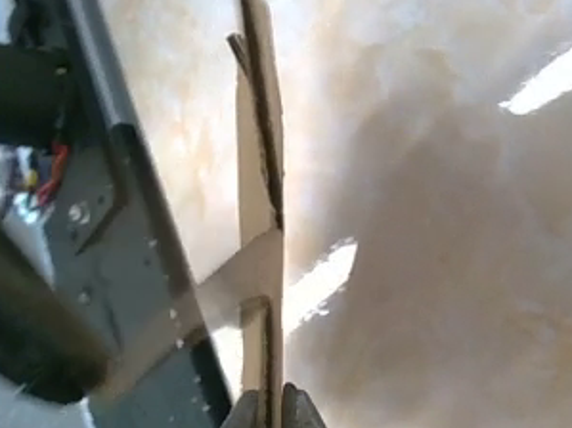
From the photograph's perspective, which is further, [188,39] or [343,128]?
[188,39]

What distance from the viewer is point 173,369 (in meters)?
0.406

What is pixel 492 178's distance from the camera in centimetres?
26.3

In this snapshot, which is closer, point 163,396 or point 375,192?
point 375,192

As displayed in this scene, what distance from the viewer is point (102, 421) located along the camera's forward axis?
1.511 ft

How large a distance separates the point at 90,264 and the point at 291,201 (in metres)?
0.183

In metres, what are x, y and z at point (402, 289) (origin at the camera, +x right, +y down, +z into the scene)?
(0.045, 0.030, 0.290)

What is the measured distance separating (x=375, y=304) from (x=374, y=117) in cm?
7.5

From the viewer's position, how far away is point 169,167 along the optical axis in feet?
1.375

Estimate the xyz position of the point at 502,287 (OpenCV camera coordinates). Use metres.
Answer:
(0.075, 0.026, 0.257)

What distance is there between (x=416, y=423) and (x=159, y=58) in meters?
0.252

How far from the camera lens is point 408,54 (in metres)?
0.294

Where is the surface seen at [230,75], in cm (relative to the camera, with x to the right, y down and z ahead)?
(-2.7, -6.7, 37.8)

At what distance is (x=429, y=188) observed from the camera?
0.283m

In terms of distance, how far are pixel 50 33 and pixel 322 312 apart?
297mm

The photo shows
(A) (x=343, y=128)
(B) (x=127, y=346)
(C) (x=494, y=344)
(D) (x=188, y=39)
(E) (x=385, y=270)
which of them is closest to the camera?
(C) (x=494, y=344)

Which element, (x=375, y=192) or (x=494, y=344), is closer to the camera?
(x=494, y=344)

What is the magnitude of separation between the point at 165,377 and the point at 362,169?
0.179m

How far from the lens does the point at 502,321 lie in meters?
0.256

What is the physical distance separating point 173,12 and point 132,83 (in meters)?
0.054

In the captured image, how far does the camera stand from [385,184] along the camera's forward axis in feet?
0.983

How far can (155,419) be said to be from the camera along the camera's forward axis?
16.38 inches

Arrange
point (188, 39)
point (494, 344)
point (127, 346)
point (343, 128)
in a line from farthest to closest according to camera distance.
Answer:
point (127, 346)
point (188, 39)
point (343, 128)
point (494, 344)
